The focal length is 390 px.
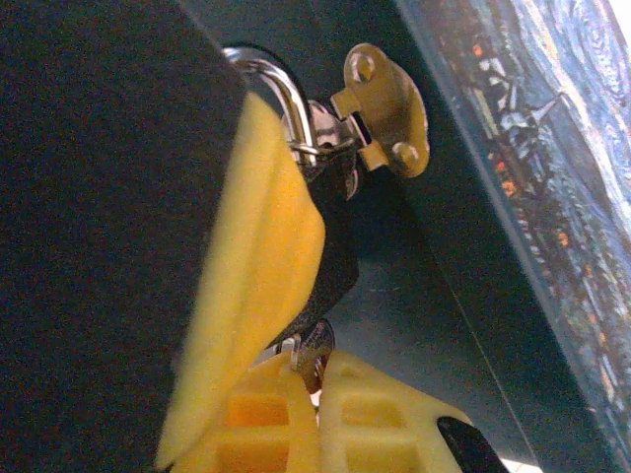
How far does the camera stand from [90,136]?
1.07 inches

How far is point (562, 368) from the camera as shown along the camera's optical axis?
76mm

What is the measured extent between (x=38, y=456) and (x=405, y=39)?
74mm

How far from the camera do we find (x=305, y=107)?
0.07 meters

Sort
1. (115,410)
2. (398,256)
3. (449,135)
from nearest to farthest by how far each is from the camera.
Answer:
(115,410), (449,135), (398,256)

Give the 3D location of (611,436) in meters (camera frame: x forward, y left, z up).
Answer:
(0.078, -0.061, -0.041)

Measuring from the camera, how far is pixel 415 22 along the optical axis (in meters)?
0.07

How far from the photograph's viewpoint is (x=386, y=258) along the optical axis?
0.10 metres

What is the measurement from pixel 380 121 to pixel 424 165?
1.2 centimetres

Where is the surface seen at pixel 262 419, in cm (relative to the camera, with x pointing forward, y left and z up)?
(7.2, 0.9, -3.4)

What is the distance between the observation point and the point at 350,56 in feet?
0.24

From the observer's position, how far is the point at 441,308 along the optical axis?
0.09 metres

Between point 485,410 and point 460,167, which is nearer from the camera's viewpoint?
point 460,167

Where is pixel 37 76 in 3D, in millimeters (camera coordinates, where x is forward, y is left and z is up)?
(25, 18, 10)

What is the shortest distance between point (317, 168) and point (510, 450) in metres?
0.09

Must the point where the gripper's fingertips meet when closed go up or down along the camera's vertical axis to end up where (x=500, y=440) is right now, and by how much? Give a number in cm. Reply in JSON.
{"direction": "down", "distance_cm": 2.2}

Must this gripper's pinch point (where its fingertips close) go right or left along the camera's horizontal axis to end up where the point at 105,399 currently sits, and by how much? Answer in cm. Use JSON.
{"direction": "left", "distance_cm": 1.8}

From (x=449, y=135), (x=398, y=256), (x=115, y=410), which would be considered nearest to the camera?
(x=115, y=410)

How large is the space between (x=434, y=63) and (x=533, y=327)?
0.06 m

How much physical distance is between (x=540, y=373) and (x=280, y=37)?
93 millimetres

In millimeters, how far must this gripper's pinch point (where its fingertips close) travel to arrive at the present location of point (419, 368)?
33

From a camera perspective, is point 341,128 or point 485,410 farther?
point 485,410

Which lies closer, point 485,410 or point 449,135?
point 449,135

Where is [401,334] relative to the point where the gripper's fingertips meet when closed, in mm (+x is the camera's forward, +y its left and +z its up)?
(13, -23, 7)

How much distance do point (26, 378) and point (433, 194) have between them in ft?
0.23

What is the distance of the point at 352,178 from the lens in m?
0.08

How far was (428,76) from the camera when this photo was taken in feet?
0.23
